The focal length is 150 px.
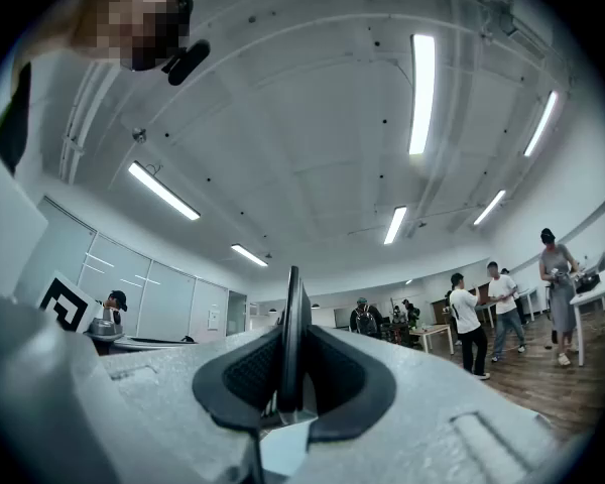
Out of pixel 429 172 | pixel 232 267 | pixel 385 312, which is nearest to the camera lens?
pixel 429 172

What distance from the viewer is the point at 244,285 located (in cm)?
449.5

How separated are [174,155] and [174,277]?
227.2 centimetres

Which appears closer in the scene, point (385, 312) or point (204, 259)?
point (204, 259)

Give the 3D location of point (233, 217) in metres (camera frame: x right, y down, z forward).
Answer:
(-1.570, -0.574, 3.271)

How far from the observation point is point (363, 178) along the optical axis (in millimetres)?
2655

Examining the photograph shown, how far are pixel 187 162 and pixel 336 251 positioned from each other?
424.6 centimetres

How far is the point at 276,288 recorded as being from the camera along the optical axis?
4583 millimetres

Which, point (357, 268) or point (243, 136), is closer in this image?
point (243, 136)

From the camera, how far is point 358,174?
102.01 inches

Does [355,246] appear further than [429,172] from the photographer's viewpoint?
Yes

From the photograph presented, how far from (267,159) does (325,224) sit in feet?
7.004

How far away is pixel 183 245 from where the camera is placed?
283.3 cm

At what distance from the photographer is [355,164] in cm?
240.6

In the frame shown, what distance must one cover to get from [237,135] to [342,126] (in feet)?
4.896

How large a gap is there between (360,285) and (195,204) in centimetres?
452.5

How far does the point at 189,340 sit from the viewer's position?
6.422 ft

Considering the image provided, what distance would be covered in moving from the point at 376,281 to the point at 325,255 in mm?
1681

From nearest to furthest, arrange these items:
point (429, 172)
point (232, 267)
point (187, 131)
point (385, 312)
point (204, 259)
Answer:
1. point (187, 131)
2. point (429, 172)
3. point (204, 259)
4. point (232, 267)
5. point (385, 312)

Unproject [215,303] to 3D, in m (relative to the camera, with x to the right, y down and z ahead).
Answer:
(-2.155, 1.494, 3.273)

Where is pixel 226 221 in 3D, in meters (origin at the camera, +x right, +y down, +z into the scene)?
(-1.777, -0.497, 3.325)

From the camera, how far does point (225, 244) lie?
160.03 inches

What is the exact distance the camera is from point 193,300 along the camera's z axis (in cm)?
270.0
